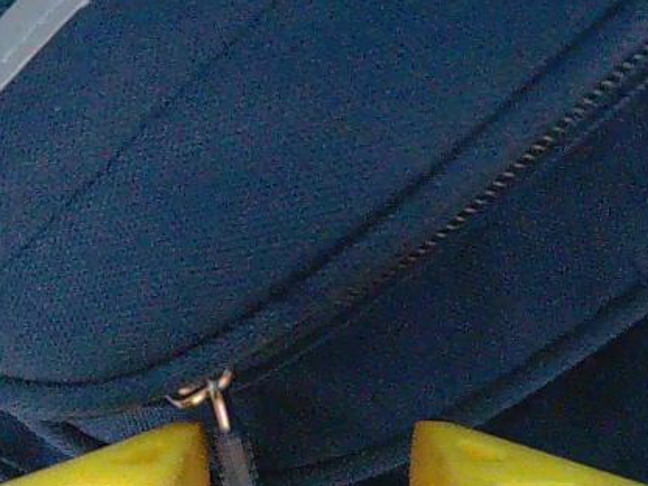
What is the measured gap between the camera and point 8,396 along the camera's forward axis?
0.291ft

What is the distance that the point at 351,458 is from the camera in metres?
0.120

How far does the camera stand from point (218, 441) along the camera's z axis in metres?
0.091

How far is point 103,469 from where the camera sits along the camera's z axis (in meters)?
0.074

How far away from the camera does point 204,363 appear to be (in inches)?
3.34

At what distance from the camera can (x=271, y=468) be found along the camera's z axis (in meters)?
0.120

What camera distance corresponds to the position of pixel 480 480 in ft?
0.235

